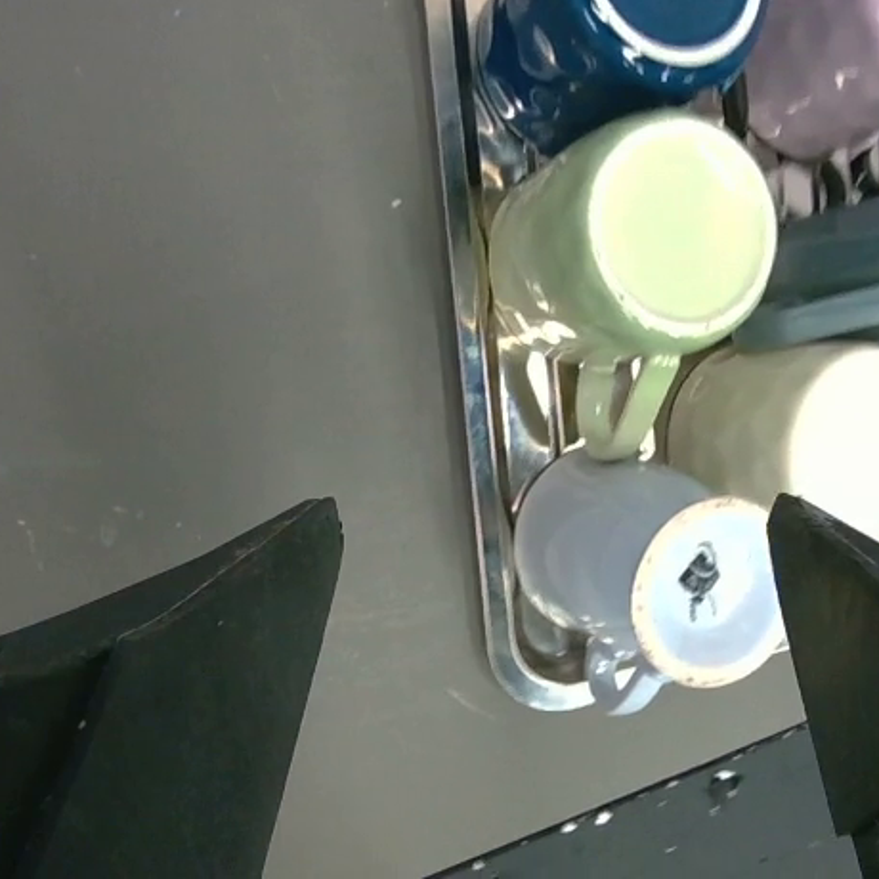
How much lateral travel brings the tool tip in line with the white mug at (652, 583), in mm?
right: 33
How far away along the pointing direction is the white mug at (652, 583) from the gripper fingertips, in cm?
3.5
